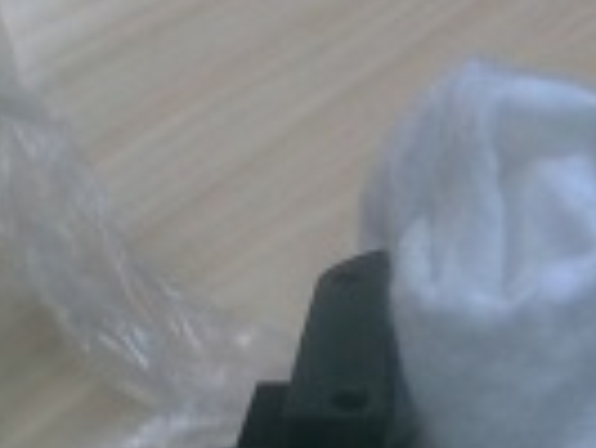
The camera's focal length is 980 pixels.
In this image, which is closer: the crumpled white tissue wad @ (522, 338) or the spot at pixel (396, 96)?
The crumpled white tissue wad @ (522, 338)
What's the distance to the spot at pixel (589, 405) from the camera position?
79 millimeters
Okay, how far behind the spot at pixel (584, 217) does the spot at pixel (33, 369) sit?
136 millimeters
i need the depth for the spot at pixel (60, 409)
213 millimeters
